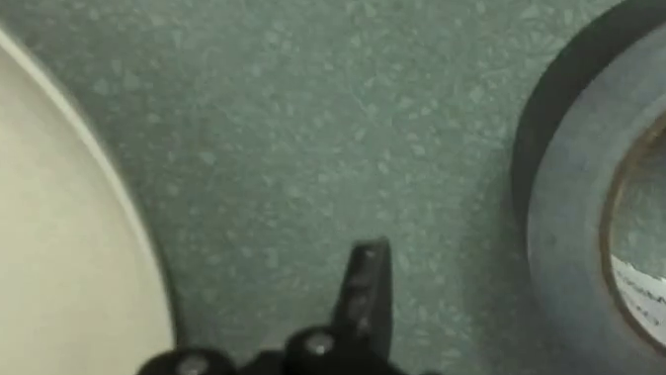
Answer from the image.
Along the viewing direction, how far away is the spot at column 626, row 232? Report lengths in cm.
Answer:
about 22.0 cm
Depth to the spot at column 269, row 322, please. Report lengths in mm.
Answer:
about 251 mm
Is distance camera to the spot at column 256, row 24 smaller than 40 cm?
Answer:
yes
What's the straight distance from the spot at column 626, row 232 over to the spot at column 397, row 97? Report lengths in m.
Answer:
about 0.084 m
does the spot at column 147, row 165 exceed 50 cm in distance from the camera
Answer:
no
